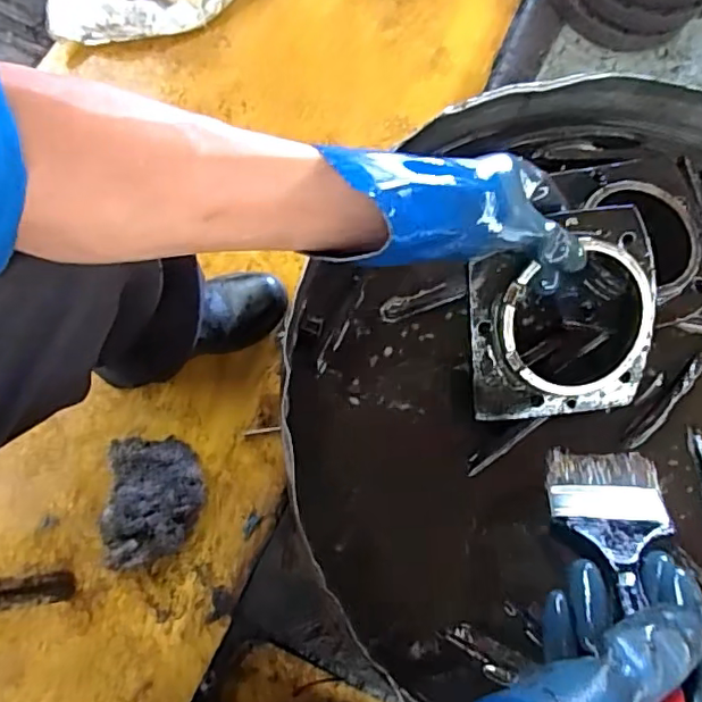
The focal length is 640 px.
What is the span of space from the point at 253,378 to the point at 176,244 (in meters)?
0.532

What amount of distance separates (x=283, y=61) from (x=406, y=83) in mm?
220

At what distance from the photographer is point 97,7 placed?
103.7 cm

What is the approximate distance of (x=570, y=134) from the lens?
608 mm

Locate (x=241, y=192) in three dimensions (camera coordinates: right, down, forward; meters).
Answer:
(-0.065, -0.094, 0.377)

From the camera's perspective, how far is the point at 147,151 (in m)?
0.353

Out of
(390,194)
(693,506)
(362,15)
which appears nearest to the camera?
(390,194)

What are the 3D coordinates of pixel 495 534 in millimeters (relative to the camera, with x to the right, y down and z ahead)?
(140, 177, 614)

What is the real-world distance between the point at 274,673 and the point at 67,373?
501 mm

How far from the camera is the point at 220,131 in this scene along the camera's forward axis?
37.8 centimetres

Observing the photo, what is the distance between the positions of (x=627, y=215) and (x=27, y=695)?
841 mm

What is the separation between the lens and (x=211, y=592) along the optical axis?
2.668 ft

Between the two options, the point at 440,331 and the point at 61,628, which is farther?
the point at 61,628

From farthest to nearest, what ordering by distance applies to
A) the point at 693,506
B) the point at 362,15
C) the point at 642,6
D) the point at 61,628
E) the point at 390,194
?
the point at 362,15
the point at 642,6
the point at 61,628
the point at 693,506
the point at 390,194

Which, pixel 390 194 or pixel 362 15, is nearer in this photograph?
pixel 390 194

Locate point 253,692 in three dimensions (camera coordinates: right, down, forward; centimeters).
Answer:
(-11.9, 41.9, 78.0)

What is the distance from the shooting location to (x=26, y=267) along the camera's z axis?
396 mm

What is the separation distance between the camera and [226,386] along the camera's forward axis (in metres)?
0.902

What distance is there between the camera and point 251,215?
0.385 meters

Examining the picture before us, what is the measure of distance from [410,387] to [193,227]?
0.766 ft

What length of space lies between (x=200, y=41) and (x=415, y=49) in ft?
1.231

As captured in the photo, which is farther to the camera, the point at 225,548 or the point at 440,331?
the point at 225,548

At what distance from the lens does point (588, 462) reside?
0.434 meters
